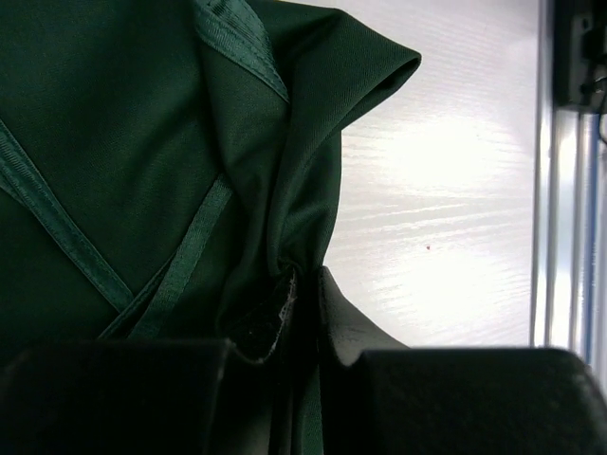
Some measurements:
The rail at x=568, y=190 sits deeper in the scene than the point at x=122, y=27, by 125 mm.
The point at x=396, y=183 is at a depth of 184 mm.
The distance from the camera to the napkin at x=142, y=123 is 127 mm.
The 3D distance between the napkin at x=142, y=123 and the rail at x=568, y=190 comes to 263 mm.
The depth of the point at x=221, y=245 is 143 mm.
